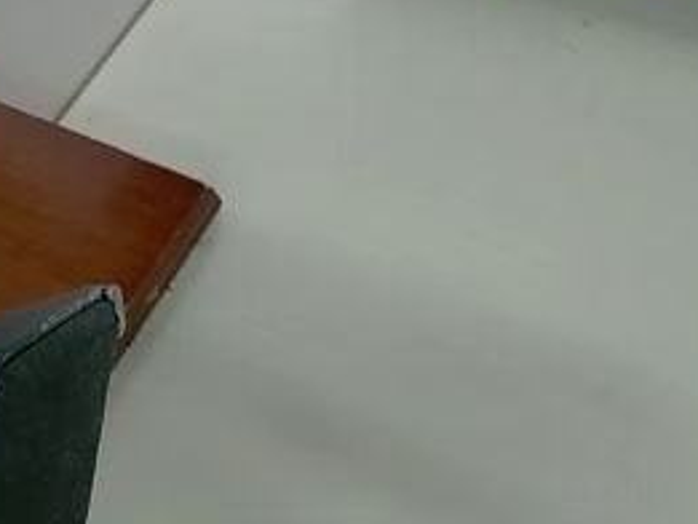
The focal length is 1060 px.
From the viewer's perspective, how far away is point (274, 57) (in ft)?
0.971

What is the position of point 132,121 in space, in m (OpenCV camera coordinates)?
(-0.060, -0.039, 0.297)

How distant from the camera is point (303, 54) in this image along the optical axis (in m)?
0.293

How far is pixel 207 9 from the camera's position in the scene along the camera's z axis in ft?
1.021

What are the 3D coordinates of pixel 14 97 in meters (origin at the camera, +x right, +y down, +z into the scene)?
(-0.098, -0.048, 0.314)

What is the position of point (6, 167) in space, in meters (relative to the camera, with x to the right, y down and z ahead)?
(-0.093, -0.026, 0.290)

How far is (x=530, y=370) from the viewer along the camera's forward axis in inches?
8.91

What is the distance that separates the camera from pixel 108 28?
318mm

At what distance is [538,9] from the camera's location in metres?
0.281

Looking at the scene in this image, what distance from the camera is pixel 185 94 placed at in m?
0.297

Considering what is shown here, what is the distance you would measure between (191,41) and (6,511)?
0.812ft

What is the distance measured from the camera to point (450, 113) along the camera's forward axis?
27.1cm

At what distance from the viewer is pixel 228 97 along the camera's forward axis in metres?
0.293
